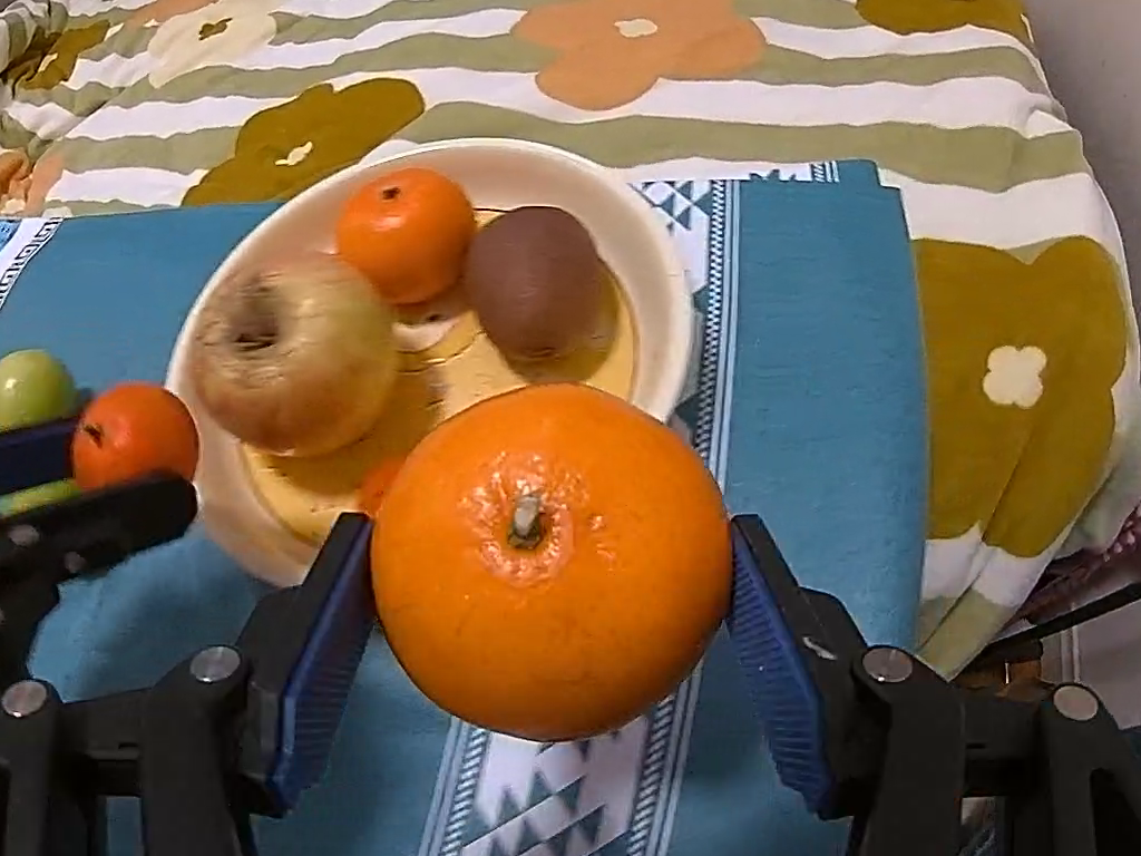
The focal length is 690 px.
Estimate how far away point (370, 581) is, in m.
0.106
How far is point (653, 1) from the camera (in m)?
0.742
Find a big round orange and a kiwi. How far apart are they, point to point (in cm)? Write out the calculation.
Big round orange: pixel (553, 537), depth ~ 9.0 cm
Kiwi: pixel (534, 281), depth ~ 23.2 cm
Offset in the image plane ~ 5.0 cm
Depth offset = 23.2 - 9.0 = 14.2 cm
Straight-line distance = sqrt(offset in the image plane**2 + depth offset**2) = sqrt(5.0**2 + 14.2**2) = 15.1 cm
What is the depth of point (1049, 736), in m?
0.054
